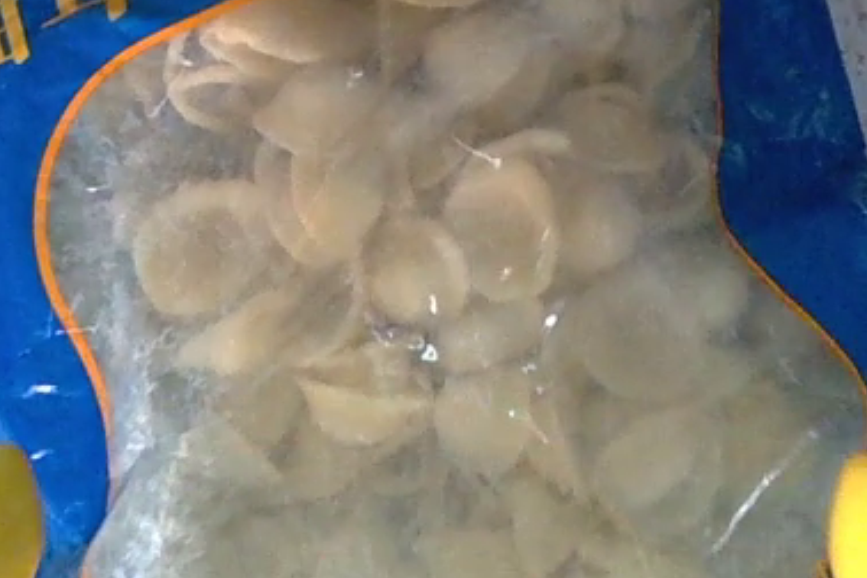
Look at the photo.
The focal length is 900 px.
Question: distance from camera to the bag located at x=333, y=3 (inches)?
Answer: 5 in

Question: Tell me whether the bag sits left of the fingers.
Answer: Yes

